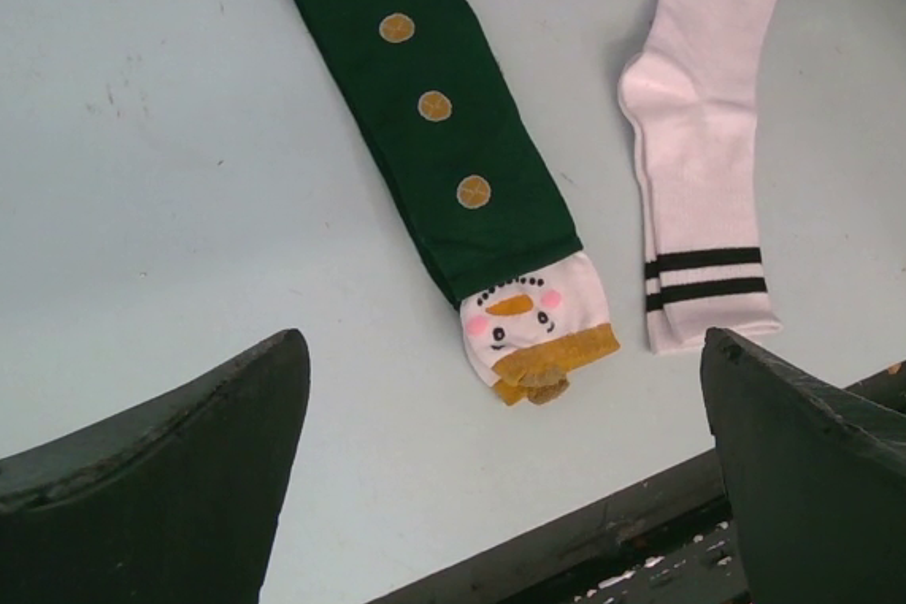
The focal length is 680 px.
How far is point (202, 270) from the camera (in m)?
0.308
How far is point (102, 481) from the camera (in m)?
0.074
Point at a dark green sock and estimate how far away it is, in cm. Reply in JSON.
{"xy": [383, 7], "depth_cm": 34.3}
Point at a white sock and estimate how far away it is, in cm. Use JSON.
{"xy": [687, 81], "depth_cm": 39.7}
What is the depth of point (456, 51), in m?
0.352
